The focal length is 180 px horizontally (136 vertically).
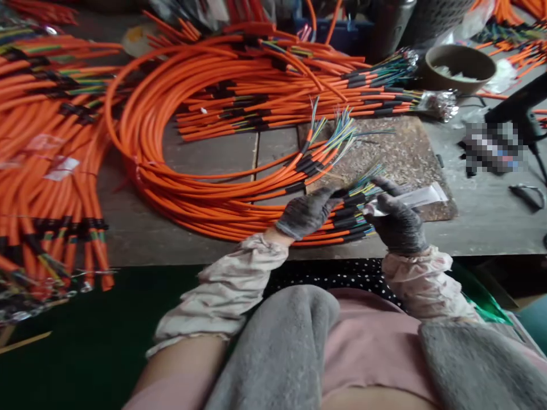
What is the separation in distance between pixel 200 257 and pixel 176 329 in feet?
0.688

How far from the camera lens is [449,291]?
0.735 ft

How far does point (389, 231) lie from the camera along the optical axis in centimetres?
23.8

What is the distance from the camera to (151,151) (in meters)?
0.534

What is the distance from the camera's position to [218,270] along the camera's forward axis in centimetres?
30.0

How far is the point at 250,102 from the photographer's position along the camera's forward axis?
50.9 cm

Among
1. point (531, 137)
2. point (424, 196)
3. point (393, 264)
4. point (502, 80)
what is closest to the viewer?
point (424, 196)

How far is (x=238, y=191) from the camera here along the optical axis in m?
0.461

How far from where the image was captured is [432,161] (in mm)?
394

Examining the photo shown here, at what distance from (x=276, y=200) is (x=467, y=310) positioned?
1.486ft

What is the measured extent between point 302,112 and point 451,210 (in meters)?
0.527

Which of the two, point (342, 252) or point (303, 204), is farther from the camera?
point (342, 252)

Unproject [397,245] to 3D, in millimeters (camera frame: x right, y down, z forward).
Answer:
(191, 84, 237)

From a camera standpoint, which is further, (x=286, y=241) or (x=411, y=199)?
(x=286, y=241)

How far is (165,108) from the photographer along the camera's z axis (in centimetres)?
53.2

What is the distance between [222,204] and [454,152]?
2.206ft

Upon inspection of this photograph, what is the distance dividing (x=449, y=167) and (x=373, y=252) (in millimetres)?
388

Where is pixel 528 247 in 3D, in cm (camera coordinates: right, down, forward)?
(63.5, 14.5, 29.9)

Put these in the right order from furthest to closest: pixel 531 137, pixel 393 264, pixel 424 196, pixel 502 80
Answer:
pixel 502 80, pixel 531 137, pixel 393 264, pixel 424 196

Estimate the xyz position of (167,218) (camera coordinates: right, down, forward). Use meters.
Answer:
(-0.236, 0.043, 0.499)

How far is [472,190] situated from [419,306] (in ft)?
1.399

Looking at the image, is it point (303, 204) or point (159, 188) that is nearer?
point (303, 204)

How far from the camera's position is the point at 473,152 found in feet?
1.289
